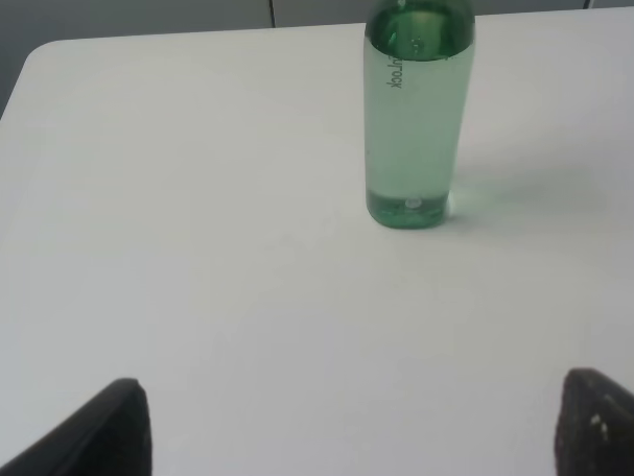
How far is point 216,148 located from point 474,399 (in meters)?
0.290

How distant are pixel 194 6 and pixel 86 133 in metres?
0.301

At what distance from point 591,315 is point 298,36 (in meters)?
0.386

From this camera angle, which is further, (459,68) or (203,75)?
(203,75)

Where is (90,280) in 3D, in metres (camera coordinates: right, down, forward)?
(-0.159, 0.030, 0.451)

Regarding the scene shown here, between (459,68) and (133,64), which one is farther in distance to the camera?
(133,64)

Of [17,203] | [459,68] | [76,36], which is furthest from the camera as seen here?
[76,36]

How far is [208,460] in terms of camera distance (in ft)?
1.209

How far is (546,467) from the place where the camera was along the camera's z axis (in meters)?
0.360

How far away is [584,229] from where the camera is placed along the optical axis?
1.531 feet

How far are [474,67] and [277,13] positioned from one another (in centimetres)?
29.9

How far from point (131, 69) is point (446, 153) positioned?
0.339m

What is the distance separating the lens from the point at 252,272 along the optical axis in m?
0.450

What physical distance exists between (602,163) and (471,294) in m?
0.175

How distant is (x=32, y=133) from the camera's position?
0.553 metres

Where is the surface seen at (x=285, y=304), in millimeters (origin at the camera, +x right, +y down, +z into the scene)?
(-21, 45, 433)

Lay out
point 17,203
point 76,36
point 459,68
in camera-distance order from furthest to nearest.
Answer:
point 76,36
point 17,203
point 459,68

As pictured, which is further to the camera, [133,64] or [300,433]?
[133,64]

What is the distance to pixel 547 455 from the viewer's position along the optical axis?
0.363m

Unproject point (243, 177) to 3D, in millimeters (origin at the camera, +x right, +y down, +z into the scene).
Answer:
(-59, -48, 512)

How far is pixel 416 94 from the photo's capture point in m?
0.374

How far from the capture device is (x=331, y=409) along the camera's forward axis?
15.13 inches

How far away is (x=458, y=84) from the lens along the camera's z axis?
372 millimetres
